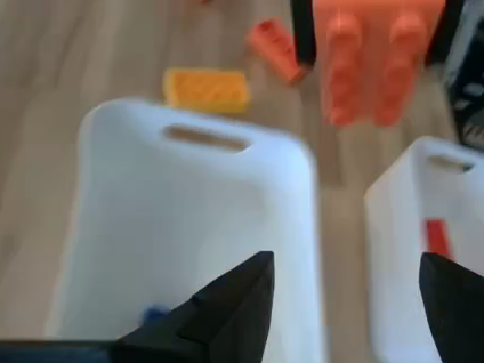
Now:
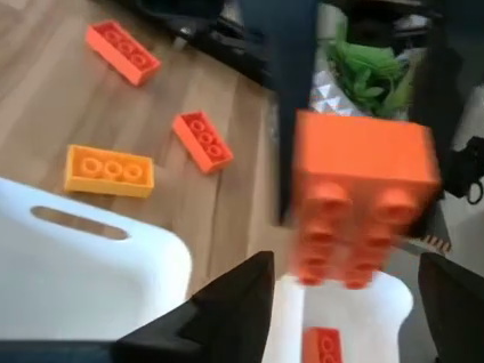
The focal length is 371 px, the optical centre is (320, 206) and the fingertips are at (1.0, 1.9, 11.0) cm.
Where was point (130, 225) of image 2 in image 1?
[251, 133]
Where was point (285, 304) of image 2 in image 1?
[399, 196]
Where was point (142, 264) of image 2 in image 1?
[262, 170]
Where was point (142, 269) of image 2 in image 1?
[263, 175]
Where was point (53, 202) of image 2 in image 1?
[182, 119]
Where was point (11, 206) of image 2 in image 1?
[145, 128]
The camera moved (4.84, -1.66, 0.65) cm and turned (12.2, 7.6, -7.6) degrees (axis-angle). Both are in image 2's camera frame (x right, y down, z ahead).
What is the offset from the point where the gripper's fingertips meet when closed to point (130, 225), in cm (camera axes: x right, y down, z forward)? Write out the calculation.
Match in image 1: (251, 133)
Lens distortion: small
Corrected for the turn = (251, 133) rotated by (-12.2, -7.6, 7.6) degrees = (206, 200)
Disparity in x = 206 - 130 = 76 px
Pixels from centre = 206 - 320 = -114 px
Depth = (focal length * move right - pixels from centre * move ahead) / disparity = (371 * 4.84 - (-114) * 0.65) / 76 = (1795.64 - (-74.1)) / 76 = 1869.74 / 76 = 24.6 cm
Right of the camera = (x - centre x) * depth / focal length = (130 - 320) * 24.6 / 371 = -12.6 cm
Down from the camera = (y - centre y) * depth / focal length = (225 - 206) * 24.6 / 371 = 1.3 cm
From the fingertips = (right, down, depth) - fingertips = (-12.6, 1.3, 24.6) - (1.0, 1.9, 11.0) = (-13.6, -0.6, 13.6) cm
Between the fingers? no
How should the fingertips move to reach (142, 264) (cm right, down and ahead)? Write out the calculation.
Match in image 1: (262, 170)
Lens distortion: small
Corrected for the turn = (262, 170) rotated by (-12.2, -7.6, 7.6) degrees = (210, 238)
Disparity in x = 210 - 142 = 68 px
Pixels from centre = 210 - 320 = -110 px
Depth = (focal length * move right - pixels from centre * move ahead) / disparity = (371 * 4.84 - (-110) * 0.65) / 68 = (1795.64 - (-71.5)) / 68 = 1867.14 / 68 = 27.5 cm
Right of the camera = (x - centre x) * depth / focal length = (142 - 320) * 27.5 / 371 = -13.2 cm
Down from the camera = (y - centre y) * depth / focal length = (264 - 206) * 27.5 / 371 = 4.3 cm
From the fingertips = (right, down, depth) - fingertips = (-13.2, 4.3, 27.5) - (1.0, 1.9, 11.0) = (-14.2, 2.4, 16.5) cm
Between the fingers? no
